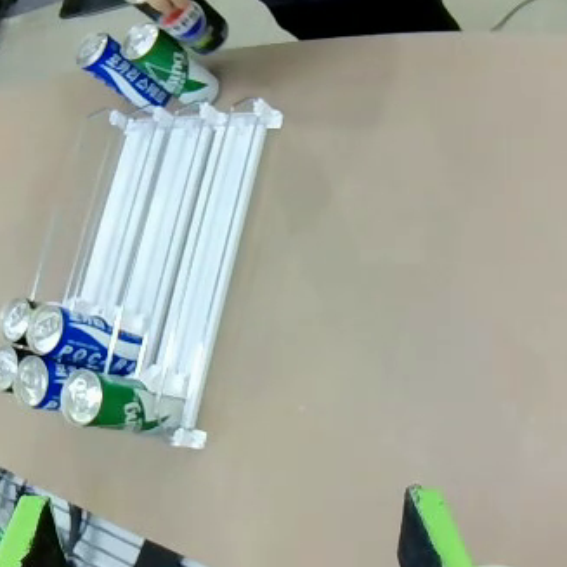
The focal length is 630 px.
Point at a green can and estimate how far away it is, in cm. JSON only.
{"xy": [97, 399], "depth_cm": 54.8}
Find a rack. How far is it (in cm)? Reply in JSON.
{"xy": [167, 208], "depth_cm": 73.6}
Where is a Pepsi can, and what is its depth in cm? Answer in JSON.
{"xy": [66, 335], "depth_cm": 59.9}
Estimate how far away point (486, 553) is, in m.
0.48
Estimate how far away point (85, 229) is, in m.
0.81
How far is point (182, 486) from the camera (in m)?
0.65
